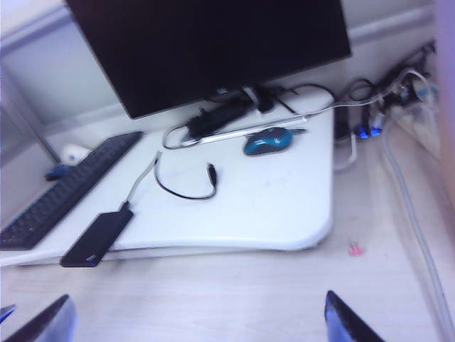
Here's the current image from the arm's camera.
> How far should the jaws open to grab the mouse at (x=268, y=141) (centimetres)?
4.5
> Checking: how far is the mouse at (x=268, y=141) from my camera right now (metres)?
0.576
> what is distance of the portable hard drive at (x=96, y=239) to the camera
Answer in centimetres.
54.9
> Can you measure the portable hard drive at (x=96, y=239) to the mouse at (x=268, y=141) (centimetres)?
34.0
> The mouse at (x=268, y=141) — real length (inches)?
3.6
